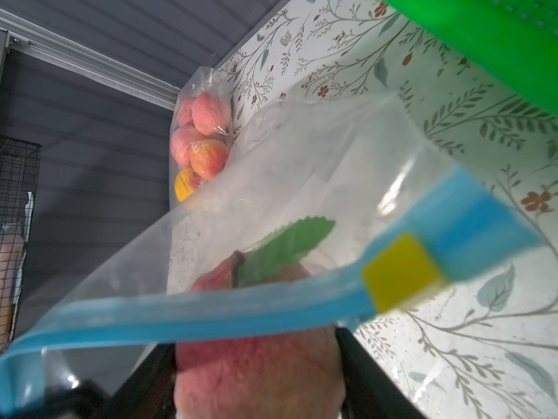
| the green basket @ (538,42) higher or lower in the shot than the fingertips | Higher |
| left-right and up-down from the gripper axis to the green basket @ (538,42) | Right: 109 millimeters / up: 100 millimeters |
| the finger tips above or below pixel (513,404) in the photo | Above |
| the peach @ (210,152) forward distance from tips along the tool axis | 323 millimeters |
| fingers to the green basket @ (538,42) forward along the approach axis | 48 millimeters |
